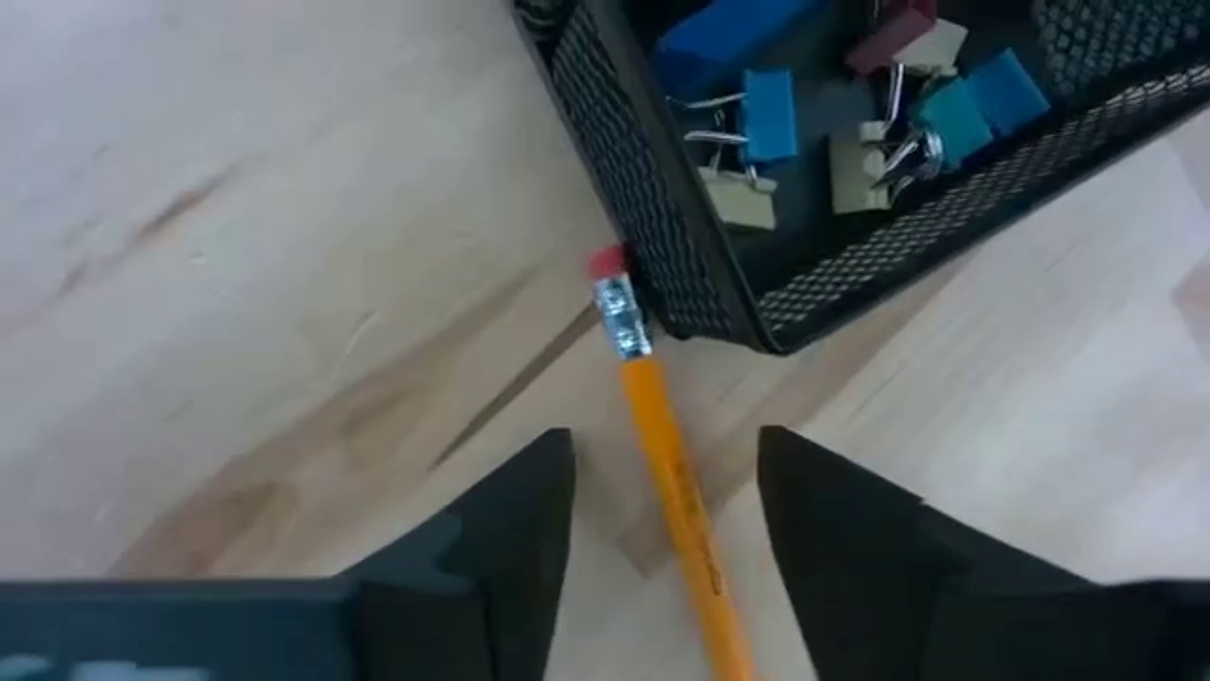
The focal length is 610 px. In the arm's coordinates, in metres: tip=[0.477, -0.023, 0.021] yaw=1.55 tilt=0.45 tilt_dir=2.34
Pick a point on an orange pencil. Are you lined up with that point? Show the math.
Orange pencil: pixel (645, 386)
Going straight down, the gripper lands at: (660, 449)
Offset right in the picture ~ -0.003 m
Offset up in the picture ~ 0.011 m
Picture right, in the arm's axes = (cos(yaw), sin(yaw)) = (cos(1.55), sin(1.55)) = (0.021, 1.000)
Picture up, in the arm's axes = (-sin(yaw), cos(yaw)) = (-1.000, 0.021)
Move = offset right * picture right + offset up * picture up = -0.003 * (0.021, 1.000) + 0.011 * (-1.000, 0.021) = (-0.011, -0.003) m
Goal = tip + move = (0.477, -0.023) + (-0.011, -0.003) = (0.466, -0.026) m
Distance to move = sqrt((-0.011)**2 + (-0.003)**2) = 0.011 m
Lined up (within 0.02 m)? 0.011 < 0.02, so yes
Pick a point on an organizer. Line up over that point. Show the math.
Organizer: pixel (1137, 67)
Going straight down, the gripper lands at: (660, 449)
Offset right in the picture ~ 0.094 m
Offset up in the picture ~ 0.074 m
Picture right, in the arm's axes = (cos(yaw), sin(yaw)) = (cos(1.55), sin(1.55)) = (0.021, 1.000)
Picture up, in the arm's axes = (-sin(yaw), cos(yaw)) = (-1.000, 0.021)
Move = offset right * picture right + offset up * picture up = 0.094 * (0.021, 1.000) + 0.074 * (-1.000, 0.021) = (-0.072, 0.096) m
Goal = tip + move = (0.477, -0.023) + (-0.072, 0.096) = (0.405, 0.073) m
Distance to move = sqrt((-0.072)**2 + 0.096**2) = 0.120 m
Lined up to begin with (within 0.02 m)? 0.120 >= 0.02, so no
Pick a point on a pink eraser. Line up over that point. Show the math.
Pink eraser: pixel (607, 263)
Going straight down, the gripper lands at: (660, 449)
Offset right in the picture ~ -0.010 m
Offset up in the picture ~ 0.033 m
Picture right, in the arm's axes = (cos(yaw), sin(yaw)) = (cos(1.55), sin(1.55)) = (0.021, 1.000)
Picture up, in the arm's axes = (-sin(yaw), cos(yaw)) = (-1.000, 0.021)
Move = offset right * picture right + offset up * picture up = -0.010 * (0.021, 1.000) + 0.033 * (-1.000, 0.021) = (-0.033, -0.009) m
Goal = tip + move = (0.477, -0.023) + (-0.033, -0.009) = (0.444, -0.032) m
Distance to move = sqrt((-0.033)**2 + (-0.009)**2) = 0.034 m
Lined up to begin with (within 0.02 m)? 0.034 >= 0.02, so no
